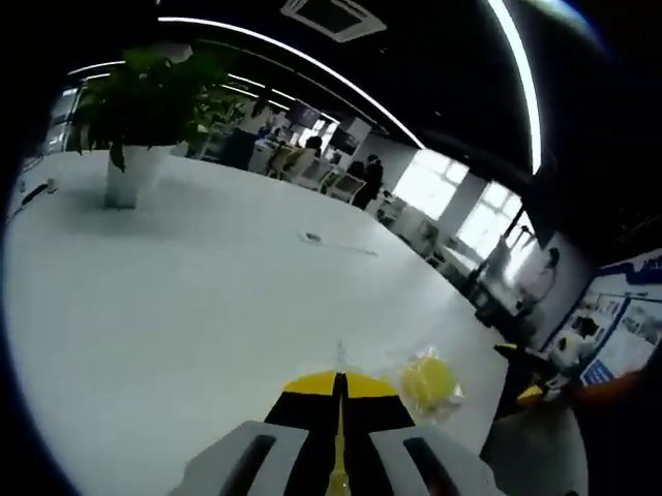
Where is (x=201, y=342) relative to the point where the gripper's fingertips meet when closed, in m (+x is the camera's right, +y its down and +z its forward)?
(-0.144, 0.027, 0.061)

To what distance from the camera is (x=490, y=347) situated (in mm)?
565

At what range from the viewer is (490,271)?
922mm

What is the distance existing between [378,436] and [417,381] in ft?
0.80

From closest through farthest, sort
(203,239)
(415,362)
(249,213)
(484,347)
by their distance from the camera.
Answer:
(415,362), (203,239), (249,213), (484,347)

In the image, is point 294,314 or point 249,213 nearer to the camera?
point 294,314

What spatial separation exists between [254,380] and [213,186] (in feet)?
1.84

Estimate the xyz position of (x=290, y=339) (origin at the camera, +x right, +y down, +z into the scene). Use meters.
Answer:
(-0.064, 0.088, 0.258)

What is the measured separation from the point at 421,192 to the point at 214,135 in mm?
4768

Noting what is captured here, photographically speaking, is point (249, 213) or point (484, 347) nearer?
point (249, 213)

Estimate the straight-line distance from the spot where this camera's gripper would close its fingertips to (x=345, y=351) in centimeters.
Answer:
17.6

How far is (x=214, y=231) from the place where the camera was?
0.35 metres

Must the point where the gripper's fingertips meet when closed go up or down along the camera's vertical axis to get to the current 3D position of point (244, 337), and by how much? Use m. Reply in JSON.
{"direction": "down", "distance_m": 0.028}

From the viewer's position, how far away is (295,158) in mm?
2414

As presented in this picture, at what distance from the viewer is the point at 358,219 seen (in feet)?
3.38

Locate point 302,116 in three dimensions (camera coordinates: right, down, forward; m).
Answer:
(-0.595, -2.322, 2.695)

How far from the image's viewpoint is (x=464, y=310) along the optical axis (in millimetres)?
735

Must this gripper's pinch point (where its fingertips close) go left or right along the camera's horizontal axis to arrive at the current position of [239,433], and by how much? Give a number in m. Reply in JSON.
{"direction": "left", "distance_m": 0.029}

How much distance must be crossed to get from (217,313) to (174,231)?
0.622 feet

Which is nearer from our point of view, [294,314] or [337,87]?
[294,314]

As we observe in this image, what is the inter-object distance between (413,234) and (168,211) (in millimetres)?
5147

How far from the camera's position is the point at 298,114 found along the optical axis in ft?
8.65

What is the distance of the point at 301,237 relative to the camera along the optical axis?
0.53 meters

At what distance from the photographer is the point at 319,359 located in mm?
255

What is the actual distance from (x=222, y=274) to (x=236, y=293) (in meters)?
0.04

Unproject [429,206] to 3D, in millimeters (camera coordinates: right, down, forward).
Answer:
(2169, -1548, 4935)

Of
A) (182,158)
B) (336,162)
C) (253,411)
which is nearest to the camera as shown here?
(253,411)
